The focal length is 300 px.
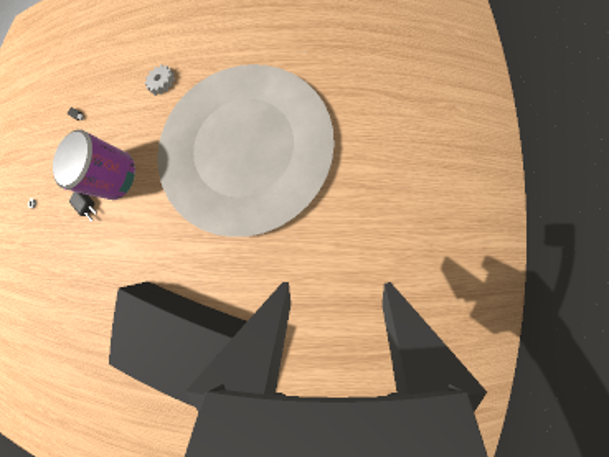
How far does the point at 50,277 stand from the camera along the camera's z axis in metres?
0.39

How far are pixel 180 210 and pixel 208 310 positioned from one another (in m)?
0.13

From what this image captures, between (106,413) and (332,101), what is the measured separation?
0.62 meters

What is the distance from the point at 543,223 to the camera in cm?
32.6

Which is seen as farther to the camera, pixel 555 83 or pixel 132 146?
pixel 132 146

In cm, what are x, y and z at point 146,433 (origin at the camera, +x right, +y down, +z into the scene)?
(-27.3, 33.3, 36.9)

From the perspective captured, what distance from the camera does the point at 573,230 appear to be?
0.870 feet

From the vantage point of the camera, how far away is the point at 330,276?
0.37m

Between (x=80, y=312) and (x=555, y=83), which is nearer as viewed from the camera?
(x=555, y=83)

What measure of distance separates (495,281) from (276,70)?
43.4cm

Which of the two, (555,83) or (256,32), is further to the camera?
(256,32)

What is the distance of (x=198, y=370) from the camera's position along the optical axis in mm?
298

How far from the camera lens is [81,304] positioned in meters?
0.38

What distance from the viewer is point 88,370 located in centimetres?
37.7

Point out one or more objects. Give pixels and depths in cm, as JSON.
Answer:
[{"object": "plate", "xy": [245, 150], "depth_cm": 38.0}, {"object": "box", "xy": [167, 337], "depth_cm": 30.1}, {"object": "gear", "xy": [159, 80], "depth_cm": 37.7}, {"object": "charger", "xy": [83, 205], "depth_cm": 36.4}, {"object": "can", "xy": [93, 167], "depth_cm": 29.1}]

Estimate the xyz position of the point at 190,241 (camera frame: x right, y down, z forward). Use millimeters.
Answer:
(-152, 17, 381)

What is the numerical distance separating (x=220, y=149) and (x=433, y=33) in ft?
1.26

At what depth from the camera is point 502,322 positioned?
0.36 m
